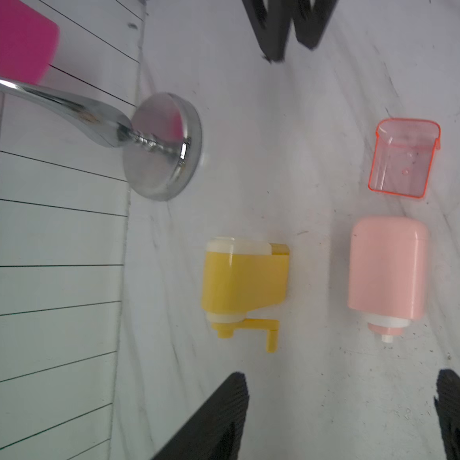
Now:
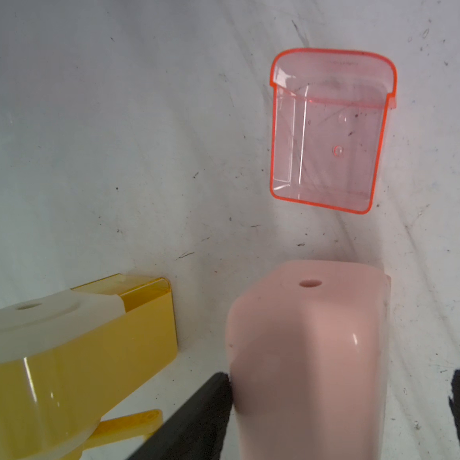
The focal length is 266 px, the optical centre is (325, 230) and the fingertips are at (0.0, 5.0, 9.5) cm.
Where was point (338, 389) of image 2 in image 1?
[403, 258]
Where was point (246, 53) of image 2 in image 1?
[357, 123]
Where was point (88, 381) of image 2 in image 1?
[249, 284]
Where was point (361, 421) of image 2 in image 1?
[414, 278]
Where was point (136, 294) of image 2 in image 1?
[276, 247]
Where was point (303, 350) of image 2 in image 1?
[388, 238]
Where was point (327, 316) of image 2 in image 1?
[400, 225]
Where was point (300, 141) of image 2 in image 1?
[384, 166]
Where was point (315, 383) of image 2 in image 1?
[392, 255]
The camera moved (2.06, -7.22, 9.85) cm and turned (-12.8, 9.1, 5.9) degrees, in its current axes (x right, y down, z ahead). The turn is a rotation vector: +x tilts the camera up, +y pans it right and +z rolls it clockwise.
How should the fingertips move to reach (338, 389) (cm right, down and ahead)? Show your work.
In image 1: (403, 258)
Lens distortion: small
With the camera's turn undone = (403, 258) rotated by (12.8, -9.1, -5.9) degrees = (358, 193)
Disparity in y = 193 - 389 = -196 px
Pixels from centre = 193 - 230 = -37 px
Depth = (focal length * move down - pixels from centre * move ahead) / disparity = (266 * (-7.22) - (-37) * 9.85) / (-196) = (-1920.52 - (-364.45)) / (-196) = -1556.07 / (-196) = 7.9 cm
Right of the camera ≈ 0.4 cm
Down from the camera ≈ 4.5 cm
From the fingertips = (right, down, depth) - fingertips = (0.4, 4.5, 7.9) - (0.0, 5.0, 9.5) = (0.4, -0.5, -1.6) cm
Between the fingers? maybe
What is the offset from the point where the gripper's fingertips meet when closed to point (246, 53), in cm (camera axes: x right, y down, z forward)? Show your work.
In image 1: (357, 123)
Lens distortion: small
With the camera's turn undone = (357, 123) rotated by (12.8, -9.1, -5.9) degrees = (300, 45)
Disparity in x = 300 - 246 = 54 px
Pixels from centre = 300 - 325 = -25 px
Depth = (focal length * move right - pixels from centre * move ahead) / disparity = (266 * 2.06 - (-25) * 9.85) / 54 = (547.96 - (-246.25)) / 54 = 794.21 / 54 = 14.7 cm
Right of the camera ≈ -4.4 cm
Down from the camera ≈ -9.2 cm
From the fingertips = (right, down, depth) - fingertips = (-4.4, -9.2, 14.7) - (0.0, 5.0, 9.5) = (-4.4, -14.2, 5.2) cm
Between the fingers? no
